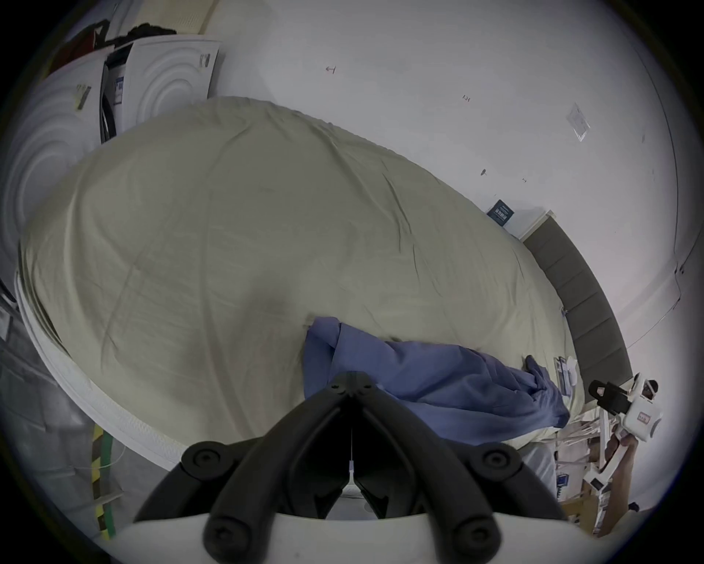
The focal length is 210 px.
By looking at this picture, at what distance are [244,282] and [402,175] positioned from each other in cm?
65.0

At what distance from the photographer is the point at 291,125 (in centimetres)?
56.1

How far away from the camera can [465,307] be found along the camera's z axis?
14.22 inches

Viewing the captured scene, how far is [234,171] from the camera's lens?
0.306 m

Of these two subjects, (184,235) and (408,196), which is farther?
(408,196)

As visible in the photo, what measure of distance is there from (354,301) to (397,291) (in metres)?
0.077

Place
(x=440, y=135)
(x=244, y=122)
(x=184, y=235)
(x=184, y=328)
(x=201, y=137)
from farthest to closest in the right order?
(x=440, y=135) → (x=244, y=122) → (x=201, y=137) → (x=184, y=235) → (x=184, y=328)

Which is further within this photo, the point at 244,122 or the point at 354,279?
the point at 244,122

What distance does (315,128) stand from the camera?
619 mm

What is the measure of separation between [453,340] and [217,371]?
31.7cm

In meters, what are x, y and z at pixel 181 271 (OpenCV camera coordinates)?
(-0.191, -0.012, 0.182)

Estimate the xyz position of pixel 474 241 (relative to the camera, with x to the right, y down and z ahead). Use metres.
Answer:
(0.394, -0.132, 0.590)

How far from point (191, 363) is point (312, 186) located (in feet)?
1.148

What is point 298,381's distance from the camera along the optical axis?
18.1 cm

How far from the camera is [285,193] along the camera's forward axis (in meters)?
0.325

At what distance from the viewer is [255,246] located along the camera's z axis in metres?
0.243

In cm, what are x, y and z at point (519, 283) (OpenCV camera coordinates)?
(62.1, 0.2, 61.1)

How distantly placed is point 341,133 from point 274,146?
435 millimetres

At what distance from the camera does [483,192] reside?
1041mm

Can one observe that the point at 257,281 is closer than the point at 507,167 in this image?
Yes

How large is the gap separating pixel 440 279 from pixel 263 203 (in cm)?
33.7

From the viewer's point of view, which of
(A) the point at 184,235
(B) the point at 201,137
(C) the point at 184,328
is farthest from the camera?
(B) the point at 201,137

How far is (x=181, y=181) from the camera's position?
0.802 feet
